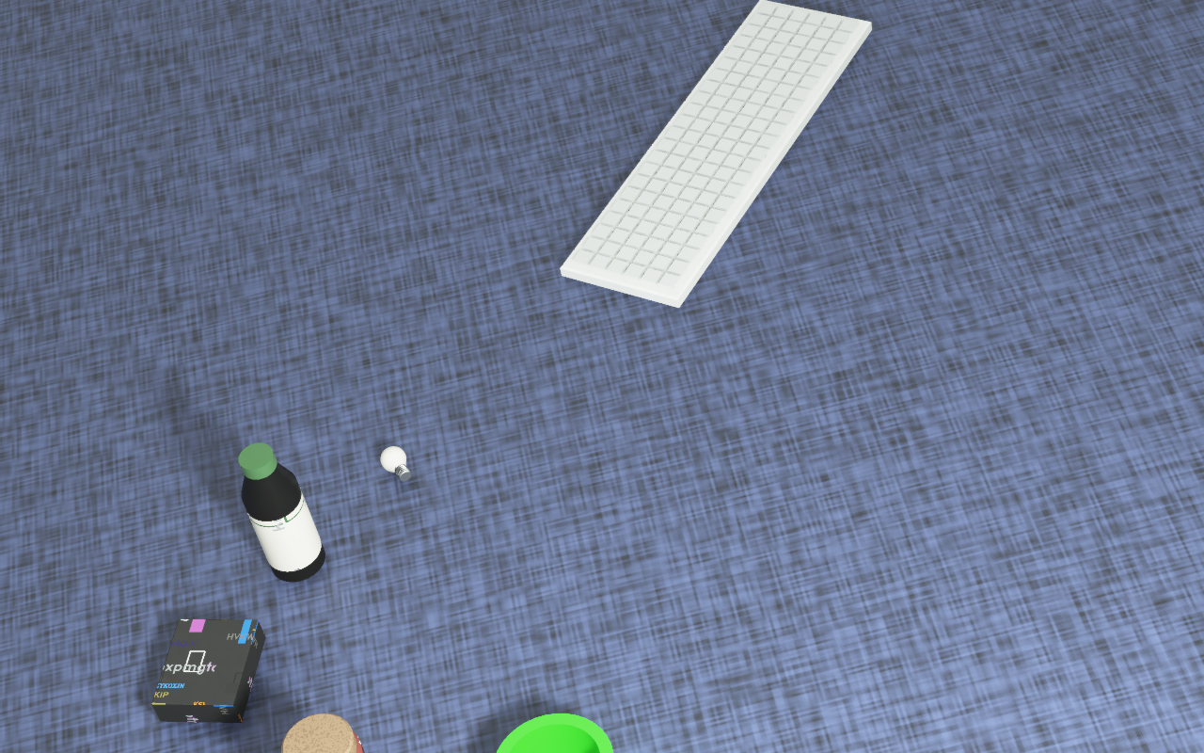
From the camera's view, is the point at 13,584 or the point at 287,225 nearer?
the point at 13,584

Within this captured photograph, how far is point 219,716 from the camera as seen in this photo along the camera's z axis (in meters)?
1.98

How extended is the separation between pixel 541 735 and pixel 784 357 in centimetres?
47.3

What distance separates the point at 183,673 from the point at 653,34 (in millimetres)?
912

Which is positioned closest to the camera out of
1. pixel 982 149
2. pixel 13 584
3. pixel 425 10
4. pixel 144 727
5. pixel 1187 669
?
pixel 1187 669

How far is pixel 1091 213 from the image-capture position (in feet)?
7.31

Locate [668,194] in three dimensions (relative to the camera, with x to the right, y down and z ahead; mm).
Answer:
(65, -179, 2320)

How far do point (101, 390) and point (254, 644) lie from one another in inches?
15.69

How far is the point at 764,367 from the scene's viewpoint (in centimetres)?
216.0

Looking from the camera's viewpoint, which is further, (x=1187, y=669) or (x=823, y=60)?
(x=823, y=60)

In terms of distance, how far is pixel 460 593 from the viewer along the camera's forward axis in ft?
6.68

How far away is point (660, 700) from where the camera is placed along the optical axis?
1923 mm

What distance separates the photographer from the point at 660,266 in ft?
7.38

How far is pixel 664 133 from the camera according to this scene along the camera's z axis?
2.39 m

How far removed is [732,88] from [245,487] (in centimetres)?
71.1

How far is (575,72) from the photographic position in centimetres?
250.2

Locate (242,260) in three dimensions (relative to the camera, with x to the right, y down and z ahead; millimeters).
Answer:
(-363, -117, 2384)
